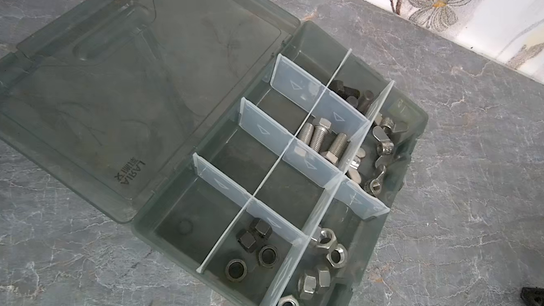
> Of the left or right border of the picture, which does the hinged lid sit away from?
right
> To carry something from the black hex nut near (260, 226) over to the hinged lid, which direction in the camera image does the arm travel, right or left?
left
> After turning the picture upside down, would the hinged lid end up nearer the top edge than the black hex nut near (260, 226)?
no
